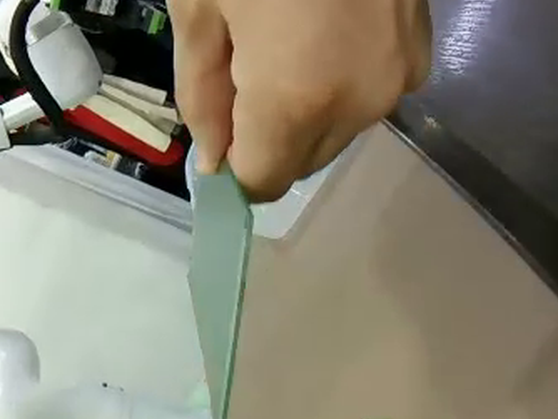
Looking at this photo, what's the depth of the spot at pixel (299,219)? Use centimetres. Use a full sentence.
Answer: In this image, the depth of the spot at pixel (299,219) is roughly 69.1 cm.
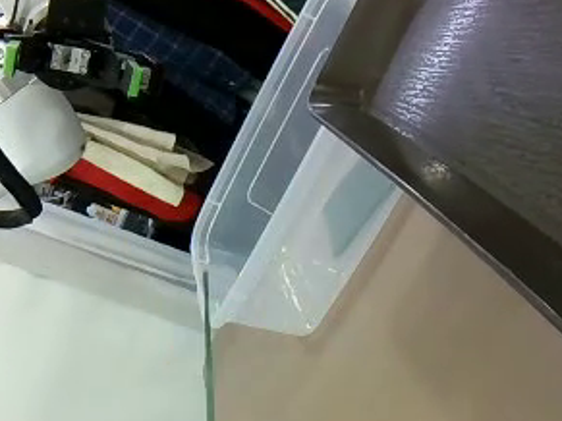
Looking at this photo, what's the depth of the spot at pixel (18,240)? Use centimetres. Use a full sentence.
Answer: In this image, the depth of the spot at pixel (18,240) is roughly 185.4 cm.
